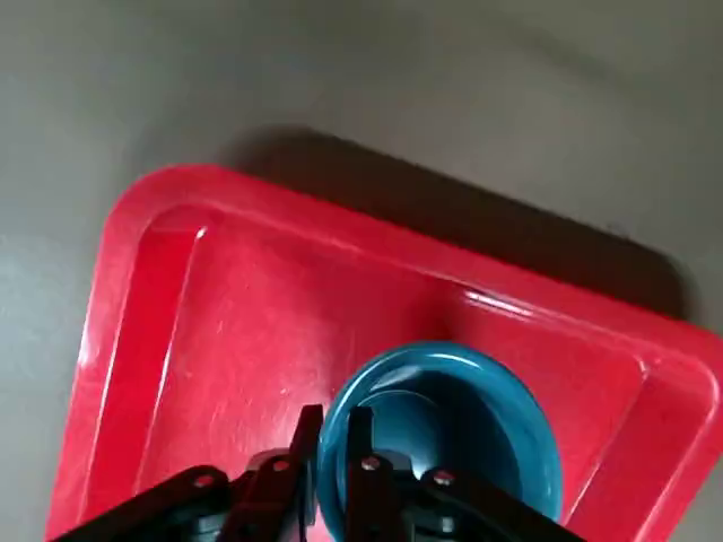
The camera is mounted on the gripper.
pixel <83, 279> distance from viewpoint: 19.1 centimetres
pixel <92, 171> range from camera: 18.0 centimetres
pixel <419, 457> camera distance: 18.4 centimetres
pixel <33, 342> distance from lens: 19.7 centimetres
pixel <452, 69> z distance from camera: 17.4 centimetres
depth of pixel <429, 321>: 19.9 centimetres
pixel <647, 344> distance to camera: 17.3 centimetres
